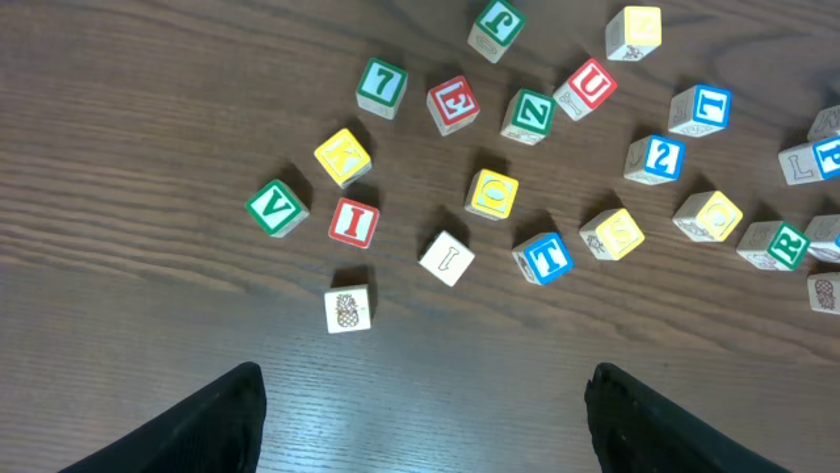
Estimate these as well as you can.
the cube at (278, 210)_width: 3.1 cm.
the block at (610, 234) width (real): 3.9 cm.
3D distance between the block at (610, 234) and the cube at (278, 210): 24.6 cm.
